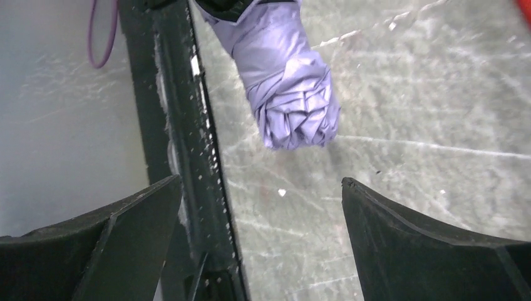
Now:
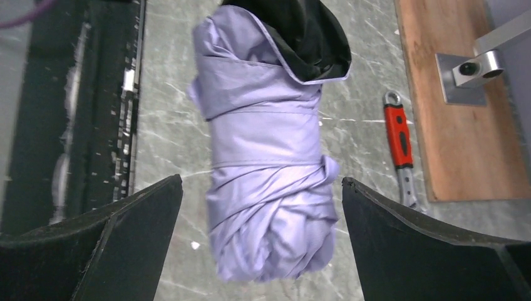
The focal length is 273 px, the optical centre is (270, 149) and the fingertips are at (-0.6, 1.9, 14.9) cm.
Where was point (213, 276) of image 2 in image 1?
[305, 217]
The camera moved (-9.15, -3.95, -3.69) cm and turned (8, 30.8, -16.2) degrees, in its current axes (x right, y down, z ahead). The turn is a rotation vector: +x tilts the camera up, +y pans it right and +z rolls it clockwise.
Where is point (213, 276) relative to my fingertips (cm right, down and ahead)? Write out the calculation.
Match in image 1: (305, 217)
Lens distortion: small
With the camera's turn undone = (305, 217) rotated by (-8, -30.8, 16.2) degrees = (120, 254)
Parallax in x = 120 − 213 = -93 px
Pixels from centre = 120 − 270 = -150 px
Depth = (focal length × move right − pixels from centre × move ahead) ÷ parallax = (273 × (-9.15) − (-150) × (-3.69)) ÷ (-93) = (-2497.95 − 553.5) ÷ (-93) = -3051.45 ÷ (-93) = 32.8 cm
Right of the camera ≈ -6.9 cm
Down from the camera ≈ 15.4 cm
Offset = (right, down, depth) − fingertips = (-6.9, 15.4, 32.8) − (-0.6, 1.9, 14.9) = (-6.3, 13.5, 17.9) cm
Is that point where the fingertips would close? no
